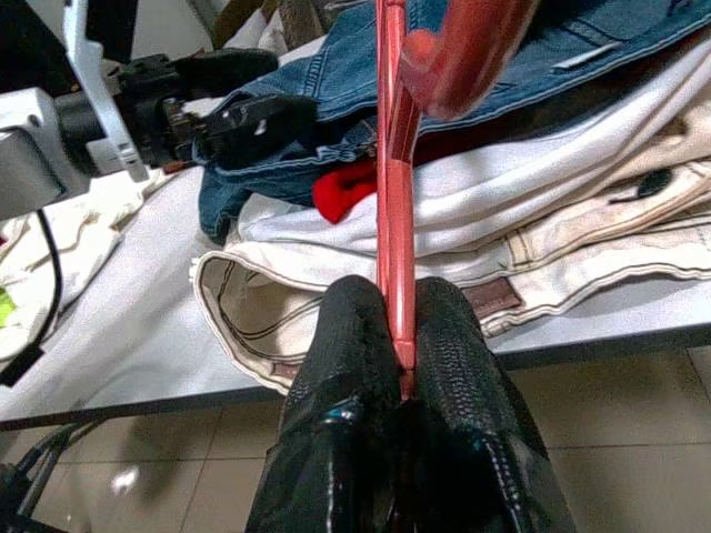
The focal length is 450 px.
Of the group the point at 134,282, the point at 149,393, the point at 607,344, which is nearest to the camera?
the point at 607,344

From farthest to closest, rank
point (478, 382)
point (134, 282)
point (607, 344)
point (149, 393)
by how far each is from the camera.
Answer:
point (134, 282)
point (149, 393)
point (607, 344)
point (478, 382)

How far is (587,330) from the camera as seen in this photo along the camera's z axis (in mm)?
202

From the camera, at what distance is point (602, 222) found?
0.710 feet

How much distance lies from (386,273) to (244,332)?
19.6cm

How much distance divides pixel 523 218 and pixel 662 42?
0.09 metres

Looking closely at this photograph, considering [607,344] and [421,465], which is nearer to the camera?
[421,465]

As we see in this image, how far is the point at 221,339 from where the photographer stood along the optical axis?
0.24m

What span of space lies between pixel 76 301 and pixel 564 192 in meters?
0.43

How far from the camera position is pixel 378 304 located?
3.15 inches

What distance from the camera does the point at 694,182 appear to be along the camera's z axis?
20.5 cm

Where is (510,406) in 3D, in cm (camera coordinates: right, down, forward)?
(2.1, 2.0, 6.1)

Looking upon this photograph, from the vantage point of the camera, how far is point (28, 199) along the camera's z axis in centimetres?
24.8

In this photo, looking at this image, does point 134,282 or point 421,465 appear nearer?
point 421,465

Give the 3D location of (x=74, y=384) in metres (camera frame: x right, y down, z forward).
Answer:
(-0.210, 0.092, 0.332)

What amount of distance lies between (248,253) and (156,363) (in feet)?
0.42

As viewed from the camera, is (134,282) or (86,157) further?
(134,282)

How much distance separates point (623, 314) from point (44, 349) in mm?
429

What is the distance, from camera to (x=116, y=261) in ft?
1.47

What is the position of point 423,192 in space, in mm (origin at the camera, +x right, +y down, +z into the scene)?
(32, -33, 219)

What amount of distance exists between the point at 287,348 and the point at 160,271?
7.90 inches

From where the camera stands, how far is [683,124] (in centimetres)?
21.3

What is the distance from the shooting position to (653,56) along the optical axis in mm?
203
